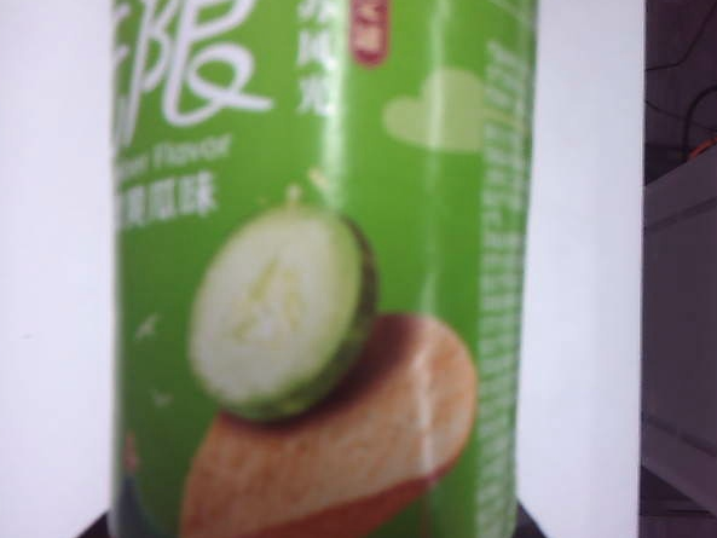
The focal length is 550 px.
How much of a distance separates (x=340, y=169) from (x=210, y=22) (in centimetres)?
2.1

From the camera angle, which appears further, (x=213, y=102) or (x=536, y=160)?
(x=536, y=160)

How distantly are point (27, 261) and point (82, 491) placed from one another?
10.8 cm

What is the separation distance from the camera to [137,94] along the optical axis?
0.066m

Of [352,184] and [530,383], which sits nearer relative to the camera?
[352,184]

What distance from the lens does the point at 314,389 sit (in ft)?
0.200

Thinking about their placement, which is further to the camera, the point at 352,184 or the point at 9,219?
the point at 9,219

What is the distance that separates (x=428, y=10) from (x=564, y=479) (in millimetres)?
259

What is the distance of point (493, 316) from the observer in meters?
0.070

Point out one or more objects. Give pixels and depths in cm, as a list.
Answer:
- tub [318,250]: 6.0 cm

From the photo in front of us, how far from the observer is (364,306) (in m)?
0.061

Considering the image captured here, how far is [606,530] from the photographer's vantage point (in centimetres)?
26.5

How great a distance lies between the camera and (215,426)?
0.062 m

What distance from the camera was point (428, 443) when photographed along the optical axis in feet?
0.211

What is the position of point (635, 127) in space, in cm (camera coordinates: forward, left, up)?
(28.4, -14.5, 7.4)

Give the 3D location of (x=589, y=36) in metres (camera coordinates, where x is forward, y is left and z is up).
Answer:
(0.286, -0.122, 0.122)

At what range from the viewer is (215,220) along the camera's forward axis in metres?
0.061

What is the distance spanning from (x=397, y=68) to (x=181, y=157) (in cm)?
2.6
